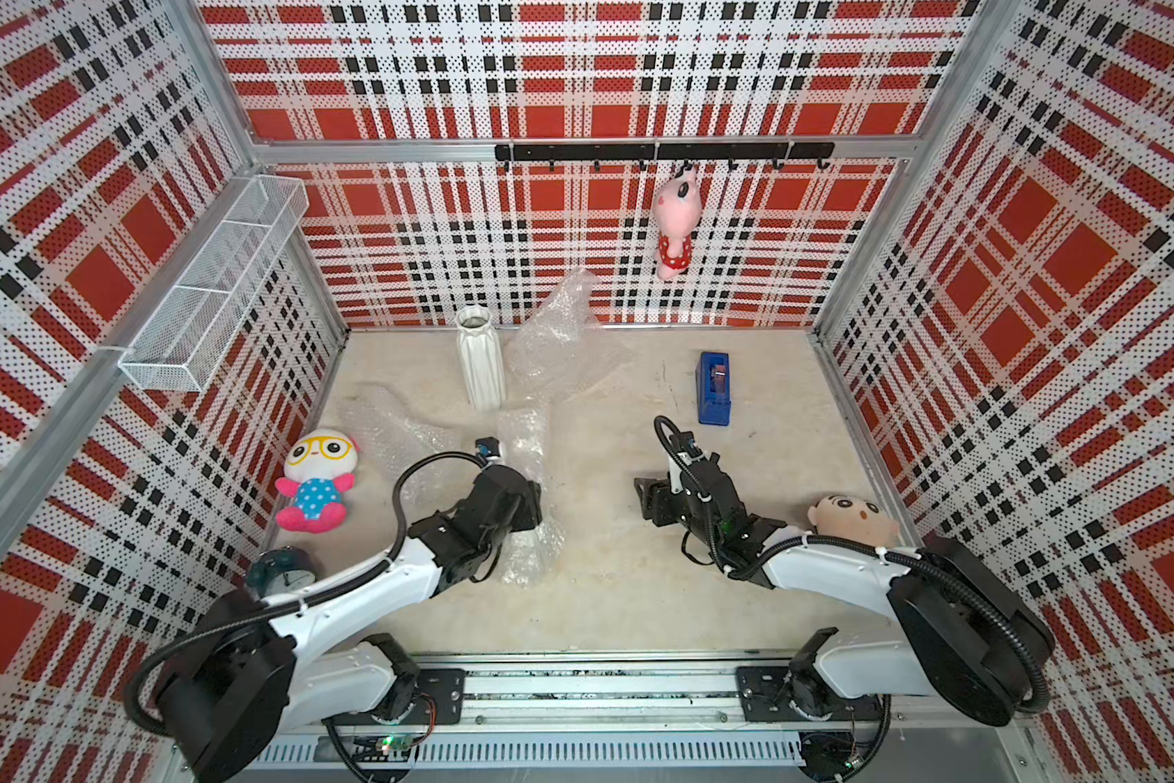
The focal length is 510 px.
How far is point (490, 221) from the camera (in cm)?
105.9
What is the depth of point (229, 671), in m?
0.451
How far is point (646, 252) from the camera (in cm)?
112.9
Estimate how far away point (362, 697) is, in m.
0.601
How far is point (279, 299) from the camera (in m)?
1.033
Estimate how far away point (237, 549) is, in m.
0.890
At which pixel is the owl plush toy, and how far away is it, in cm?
(320, 464), 93.1 cm
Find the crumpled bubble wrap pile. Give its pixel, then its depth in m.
(557, 353), 1.184 m
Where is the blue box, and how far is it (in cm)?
(714, 404), 102.3 cm
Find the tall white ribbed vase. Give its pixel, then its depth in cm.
(481, 349), 94.4 cm
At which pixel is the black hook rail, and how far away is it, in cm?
(780, 152), 90.8 cm
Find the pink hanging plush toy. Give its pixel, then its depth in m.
(677, 199), 0.911 m
